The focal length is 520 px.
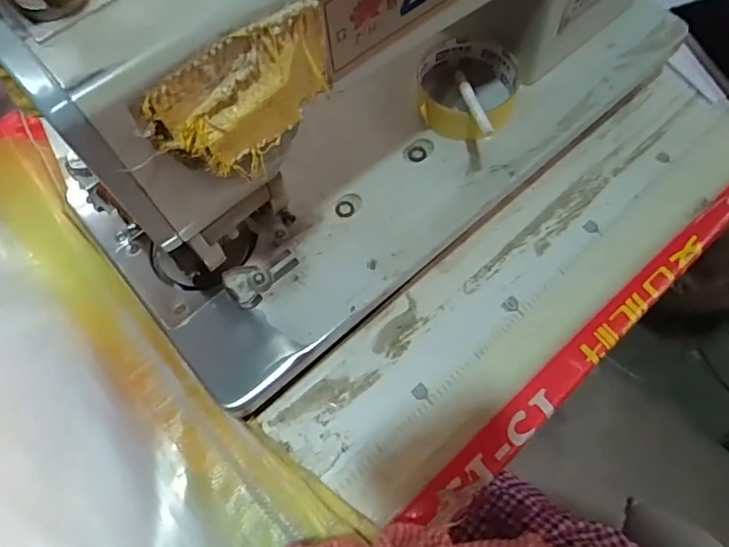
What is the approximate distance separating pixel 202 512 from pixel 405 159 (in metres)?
0.29

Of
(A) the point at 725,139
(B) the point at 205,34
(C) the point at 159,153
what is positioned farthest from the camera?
(A) the point at 725,139

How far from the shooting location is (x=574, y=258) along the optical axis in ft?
1.41

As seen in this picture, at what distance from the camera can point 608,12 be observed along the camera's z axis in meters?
0.44

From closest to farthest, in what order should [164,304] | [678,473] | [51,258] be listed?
[164,304]
[51,258]
[678,473]

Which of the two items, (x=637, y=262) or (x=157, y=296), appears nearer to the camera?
(x=157, y=296)

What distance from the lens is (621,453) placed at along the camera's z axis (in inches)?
45.64

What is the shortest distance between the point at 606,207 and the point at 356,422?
0.908 feet

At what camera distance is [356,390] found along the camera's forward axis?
0.39 meters

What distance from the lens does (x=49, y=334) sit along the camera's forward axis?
1.264ft

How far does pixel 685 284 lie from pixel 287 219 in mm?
847

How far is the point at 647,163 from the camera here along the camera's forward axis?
0.47 meters

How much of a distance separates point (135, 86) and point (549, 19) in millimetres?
315

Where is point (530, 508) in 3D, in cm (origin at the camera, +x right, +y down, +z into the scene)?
(15.6, 22.2, 49.4)

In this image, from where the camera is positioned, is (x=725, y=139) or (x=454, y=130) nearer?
(x=454, y=130)

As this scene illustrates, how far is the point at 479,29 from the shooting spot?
16.23 inches

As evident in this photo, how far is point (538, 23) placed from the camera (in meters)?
0.39

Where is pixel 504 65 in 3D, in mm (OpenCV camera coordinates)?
(113, -169, 424)

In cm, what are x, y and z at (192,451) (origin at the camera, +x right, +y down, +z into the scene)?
(-11.5, 11.9, 34.8)

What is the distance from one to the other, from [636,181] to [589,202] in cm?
4.5

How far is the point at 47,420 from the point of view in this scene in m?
0.36

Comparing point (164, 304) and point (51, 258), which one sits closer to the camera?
point (164, 304)

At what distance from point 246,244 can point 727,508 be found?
1110 millimetres
